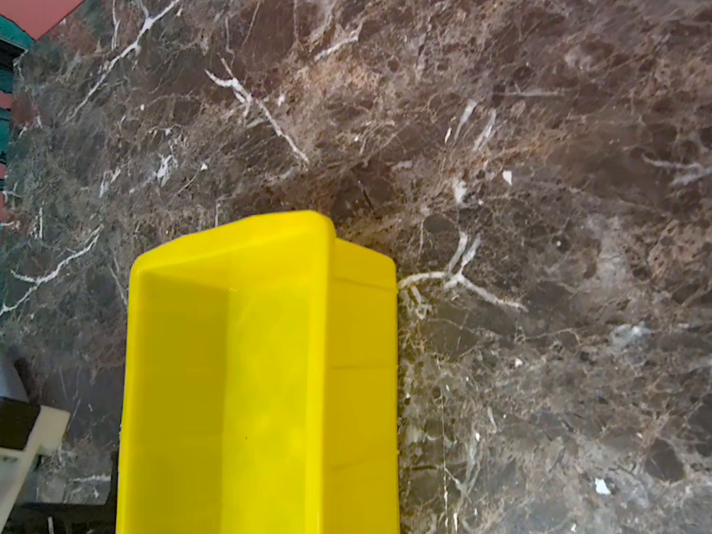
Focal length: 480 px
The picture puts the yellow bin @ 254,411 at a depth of 35.5 cm.
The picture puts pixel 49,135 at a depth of 67.5 cm.
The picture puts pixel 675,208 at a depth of 20.1 cm.
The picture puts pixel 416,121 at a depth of 30.5 cm.
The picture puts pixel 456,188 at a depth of 27.9 cm.
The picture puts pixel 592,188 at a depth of 22.7 cm.
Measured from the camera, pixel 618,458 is 20.1 cm away.
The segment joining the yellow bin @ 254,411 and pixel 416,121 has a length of 22.0 cm.
